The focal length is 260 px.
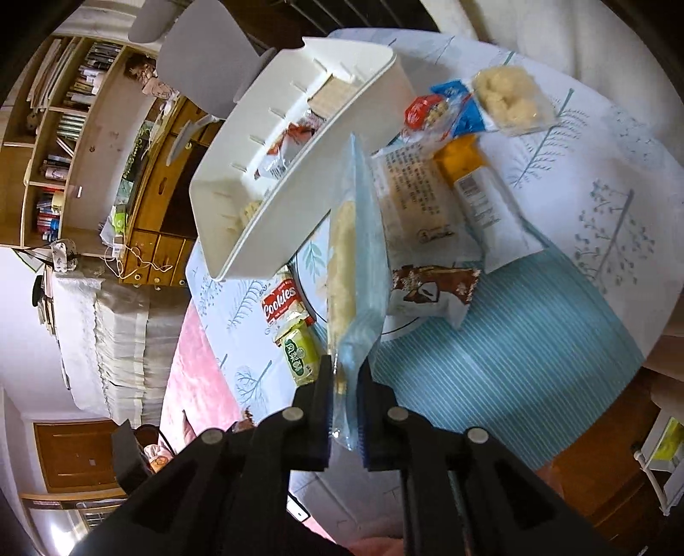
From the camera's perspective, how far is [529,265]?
168 mm

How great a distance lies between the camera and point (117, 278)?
1073 millimetres

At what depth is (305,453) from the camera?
0.214 ft

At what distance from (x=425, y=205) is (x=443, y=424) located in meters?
0.183

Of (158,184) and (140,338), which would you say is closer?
(158,184)

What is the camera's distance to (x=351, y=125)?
0.582 feet

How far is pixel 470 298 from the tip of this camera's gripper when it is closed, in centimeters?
11.1

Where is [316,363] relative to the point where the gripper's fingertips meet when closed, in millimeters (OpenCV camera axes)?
(-28, 32, 127)

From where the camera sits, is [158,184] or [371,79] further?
[158,184]

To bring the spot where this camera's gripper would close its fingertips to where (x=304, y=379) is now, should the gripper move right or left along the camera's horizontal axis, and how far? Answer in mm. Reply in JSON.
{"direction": "left", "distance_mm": 42}

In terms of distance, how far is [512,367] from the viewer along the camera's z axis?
6.76 inches

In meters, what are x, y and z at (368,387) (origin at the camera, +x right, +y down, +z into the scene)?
(0.009, 0.034, 0.090)

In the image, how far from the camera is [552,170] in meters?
0.152

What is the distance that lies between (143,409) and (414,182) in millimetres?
2392

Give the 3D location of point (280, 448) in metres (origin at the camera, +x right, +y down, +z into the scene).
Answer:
(-0.017, 0.041, 0.060)

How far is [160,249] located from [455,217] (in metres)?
1.367

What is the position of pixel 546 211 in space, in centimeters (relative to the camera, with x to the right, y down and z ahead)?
(16.5, -6.7, 15.9)

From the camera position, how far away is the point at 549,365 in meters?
0.154

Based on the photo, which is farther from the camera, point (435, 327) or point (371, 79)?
point (435, 327)

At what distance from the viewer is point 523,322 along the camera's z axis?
170 millimetres

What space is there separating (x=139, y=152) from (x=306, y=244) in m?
1.438

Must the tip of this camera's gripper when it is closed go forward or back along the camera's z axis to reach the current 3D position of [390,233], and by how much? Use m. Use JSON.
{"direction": "forward", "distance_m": 0.067}

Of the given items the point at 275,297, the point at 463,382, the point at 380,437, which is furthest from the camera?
the point at 275,297

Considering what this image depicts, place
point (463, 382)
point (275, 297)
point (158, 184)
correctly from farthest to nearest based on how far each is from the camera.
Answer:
point (158, 184), point (275, 297), point (463, 382)

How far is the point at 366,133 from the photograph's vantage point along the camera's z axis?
192 millimetres

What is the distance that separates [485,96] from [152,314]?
1.586 meters

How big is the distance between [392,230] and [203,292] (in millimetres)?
415
